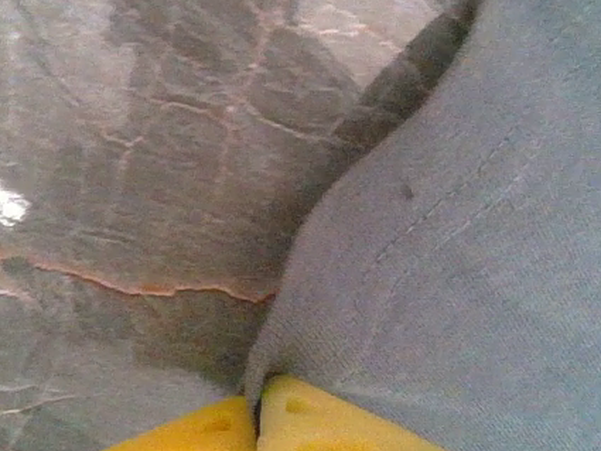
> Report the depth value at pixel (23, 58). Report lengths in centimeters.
8.2 centimeters
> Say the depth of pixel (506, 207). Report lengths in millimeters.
100 millimeters
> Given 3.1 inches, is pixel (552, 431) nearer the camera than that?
No
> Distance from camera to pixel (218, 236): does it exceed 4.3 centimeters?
Yes
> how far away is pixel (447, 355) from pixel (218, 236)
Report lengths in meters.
0.049 meters
